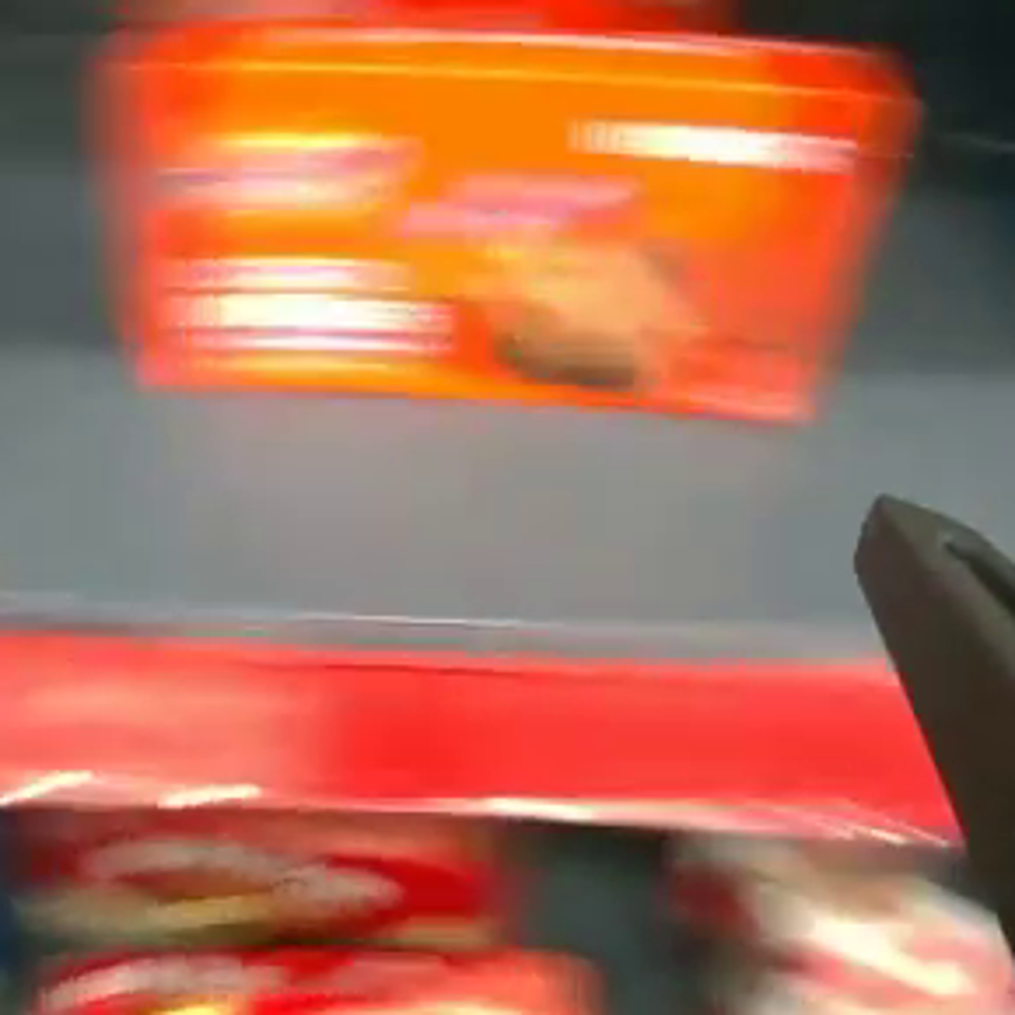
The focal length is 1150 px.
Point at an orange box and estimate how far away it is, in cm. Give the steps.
Position in the image: (449, 211)
Edge pixels: (492, 396), (512, 36)
Apparent span = √((512 - 492)² + (396 - 36)²) = 361 px
Physical span ≈ 10.7 cm
Depth = focal length × physical span / apparent span = 1150 × 10.7 / 361 = 34.1 cm
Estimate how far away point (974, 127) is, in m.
0.497
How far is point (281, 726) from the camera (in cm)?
28.2
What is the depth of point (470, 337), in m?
0.374
